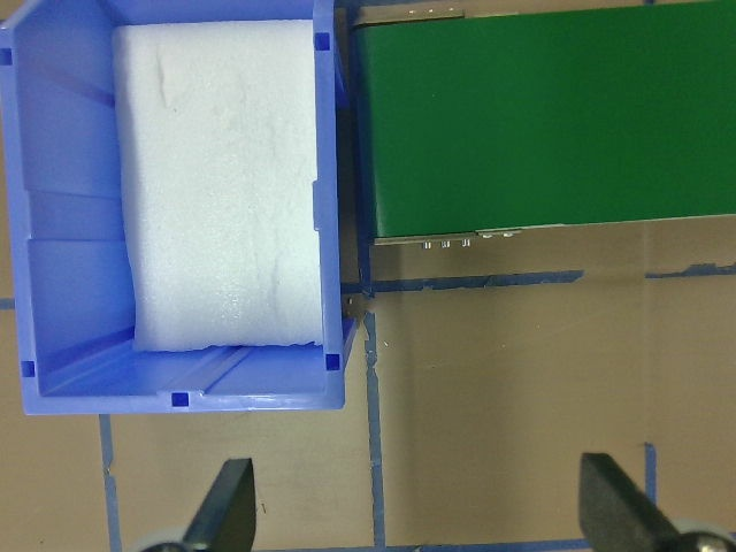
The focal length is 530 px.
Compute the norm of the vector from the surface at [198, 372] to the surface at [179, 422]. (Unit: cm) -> About 10.7 cm.
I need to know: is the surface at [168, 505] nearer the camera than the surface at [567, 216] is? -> No.
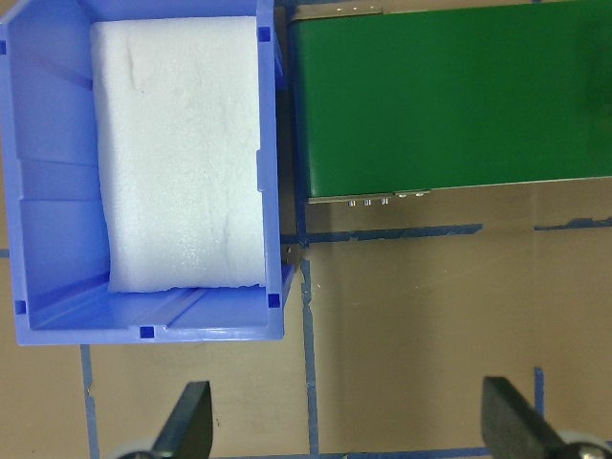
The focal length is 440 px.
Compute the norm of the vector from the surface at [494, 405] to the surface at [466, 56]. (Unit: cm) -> About 32.1 cm.
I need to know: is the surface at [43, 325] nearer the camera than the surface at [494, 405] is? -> No.
